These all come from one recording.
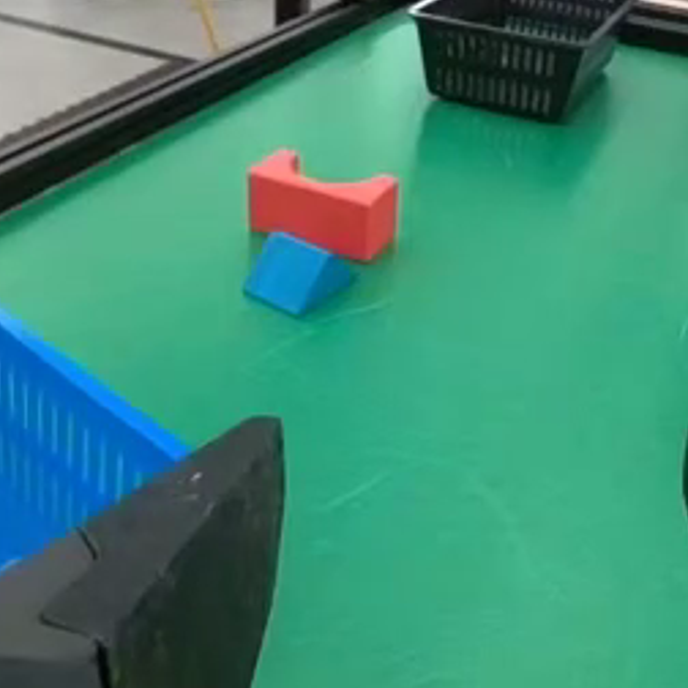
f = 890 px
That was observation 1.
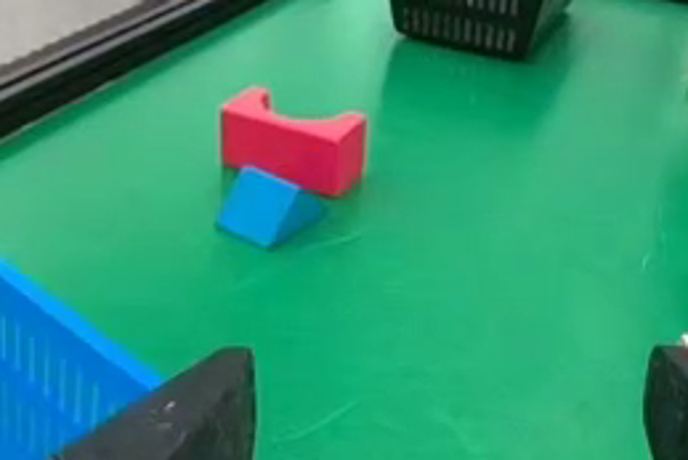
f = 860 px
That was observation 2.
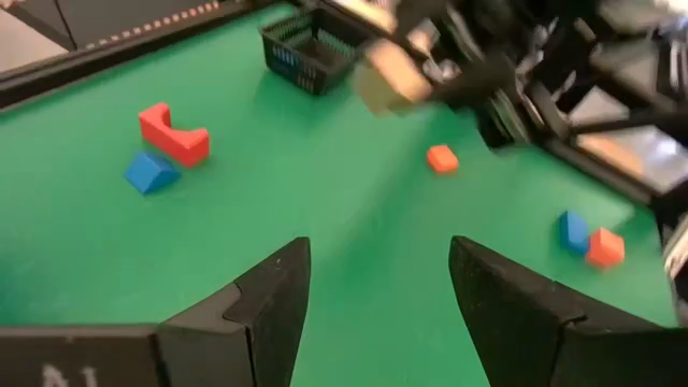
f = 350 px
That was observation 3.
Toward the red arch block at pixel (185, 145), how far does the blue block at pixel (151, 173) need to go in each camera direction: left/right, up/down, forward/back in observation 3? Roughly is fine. 2cm to the right, 3cm up, 1cm forward
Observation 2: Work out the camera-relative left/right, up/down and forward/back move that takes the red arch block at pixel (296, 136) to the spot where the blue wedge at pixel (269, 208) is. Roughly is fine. 1cm to the left, 3cm down, 2cm back
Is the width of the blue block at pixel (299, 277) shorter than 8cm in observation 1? yes
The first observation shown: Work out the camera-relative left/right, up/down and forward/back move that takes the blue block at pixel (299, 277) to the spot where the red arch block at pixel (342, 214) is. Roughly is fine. 2cm to the right, 3cm up, 2cm forward
